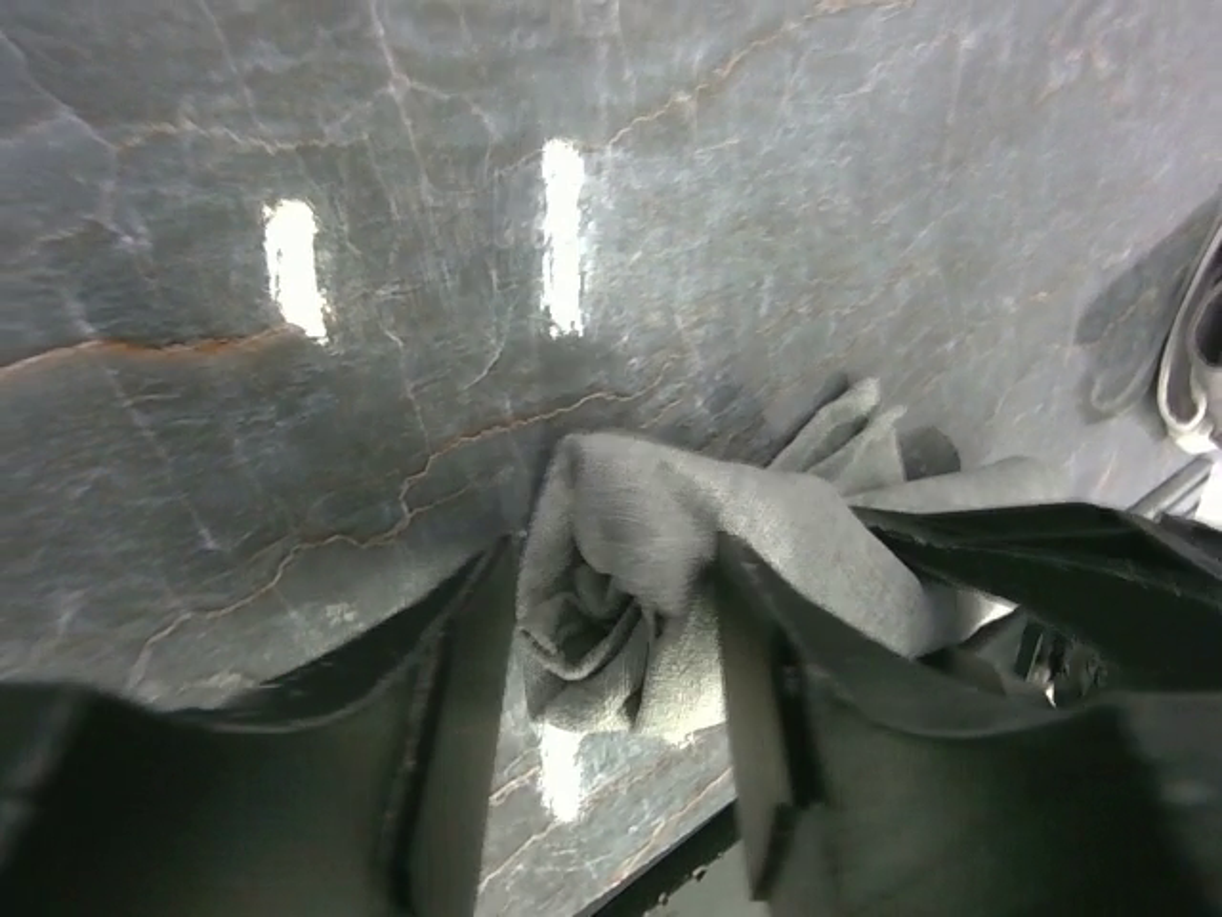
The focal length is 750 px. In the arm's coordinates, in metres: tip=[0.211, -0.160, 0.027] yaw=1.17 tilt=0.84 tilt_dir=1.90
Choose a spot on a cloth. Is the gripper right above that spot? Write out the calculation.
Cloth: pixel (617, 619)
Where the gripper would land: (613, 554)
Error right in the image ≈ 0.003 m
Error up in the image ≈ -0.018 m
Image right, in the arm's axes = (cos(yaw), sin(yaw)) = (cos(1.17), sin(1.17)) = (0.390, 0.921)
Image up, in the arm's axes = (-sin(yaw), cos(yaw)) = (-0.921, 0.390)
Move = error right × image right + error up × image up = 0.003 × (0.390, 0.921) + (-0.018) × (-0.921, 0.390) = (0.018, -0.004) m
New position = tip + move = (0.211, -0.160) + (0.018, -0.004) = (0.229, -0.164) m
Distance to move = √(0.018² + (-0.004)²) = 0.018 m
Lined up (within 0.02 m)? 0.018 < 0.02, so yes
